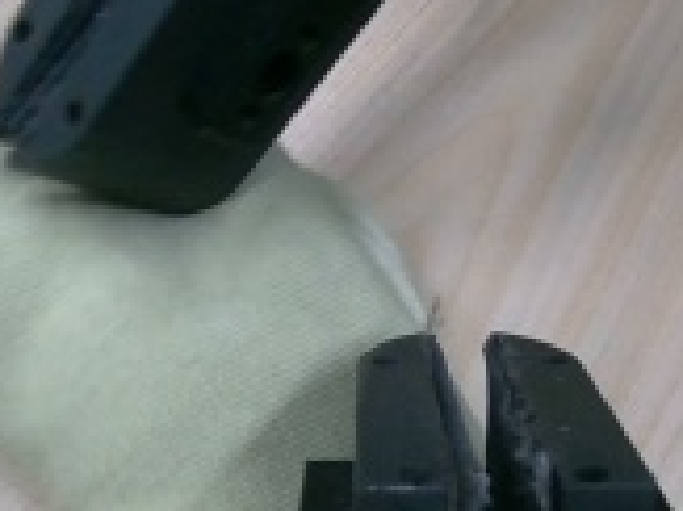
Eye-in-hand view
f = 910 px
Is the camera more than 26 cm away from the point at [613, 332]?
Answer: Nope
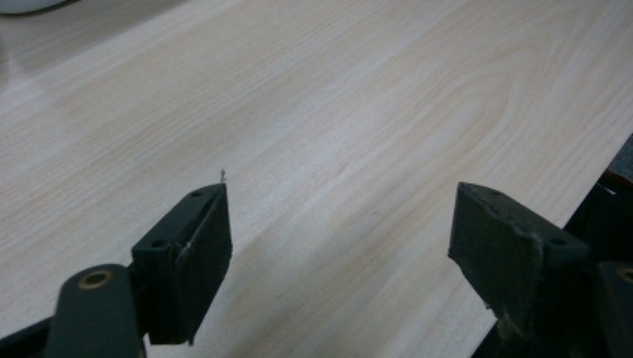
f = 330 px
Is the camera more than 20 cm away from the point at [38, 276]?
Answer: Nope
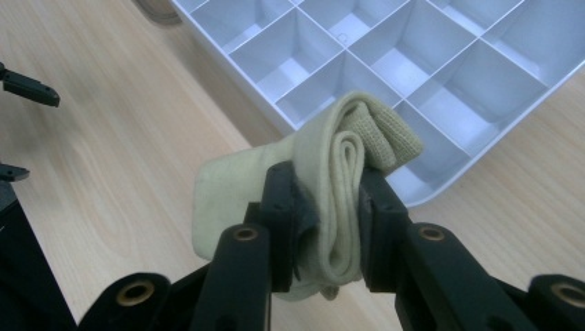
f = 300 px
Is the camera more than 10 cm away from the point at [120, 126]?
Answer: Yep
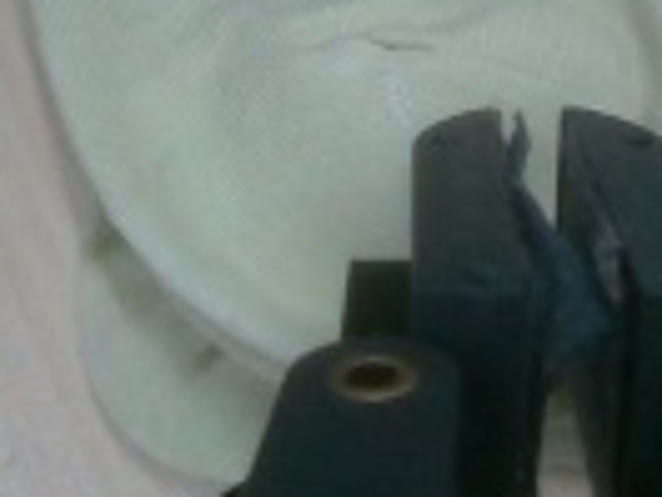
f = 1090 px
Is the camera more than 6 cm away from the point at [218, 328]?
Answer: Yep
